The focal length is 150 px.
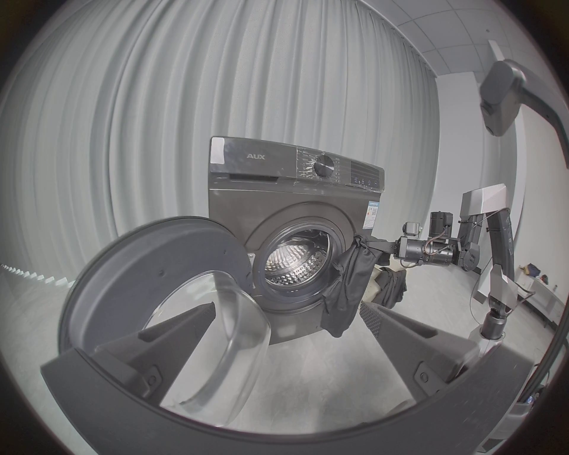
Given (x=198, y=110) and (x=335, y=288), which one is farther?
(x=198, y=110)

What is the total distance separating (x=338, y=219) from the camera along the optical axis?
515mm

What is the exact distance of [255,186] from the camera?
0.378 metres

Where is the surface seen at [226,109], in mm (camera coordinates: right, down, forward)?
(-321, -654, 694)

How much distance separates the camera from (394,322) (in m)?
0.061

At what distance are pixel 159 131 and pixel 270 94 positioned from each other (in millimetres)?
685

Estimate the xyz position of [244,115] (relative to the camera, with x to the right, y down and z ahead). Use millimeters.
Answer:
(-221, -628, 730)

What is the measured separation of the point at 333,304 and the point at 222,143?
0.532 meters

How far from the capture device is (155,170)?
2.206 feet

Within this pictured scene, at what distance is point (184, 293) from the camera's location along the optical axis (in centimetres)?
18.2

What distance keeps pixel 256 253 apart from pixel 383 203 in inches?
56.88

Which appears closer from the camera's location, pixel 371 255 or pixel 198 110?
pixel 371 255

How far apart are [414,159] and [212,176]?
80.88 inches

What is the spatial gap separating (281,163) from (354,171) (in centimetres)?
25.2

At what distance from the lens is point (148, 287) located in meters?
0.128

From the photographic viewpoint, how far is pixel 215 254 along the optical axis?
249mm

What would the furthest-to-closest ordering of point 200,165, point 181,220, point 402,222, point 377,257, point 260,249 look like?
point 402,222
point 200,165
point 260,249
point 377,257
point 181,220

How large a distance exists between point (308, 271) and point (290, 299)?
179mm

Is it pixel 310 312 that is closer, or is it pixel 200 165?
pixel 310 312

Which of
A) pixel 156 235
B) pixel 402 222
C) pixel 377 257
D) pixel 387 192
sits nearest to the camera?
pixel 156 235

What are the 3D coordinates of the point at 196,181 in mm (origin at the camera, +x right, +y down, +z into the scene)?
(-501, -259, 783)

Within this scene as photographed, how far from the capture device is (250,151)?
34.4cm

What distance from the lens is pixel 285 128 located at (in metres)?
0.824
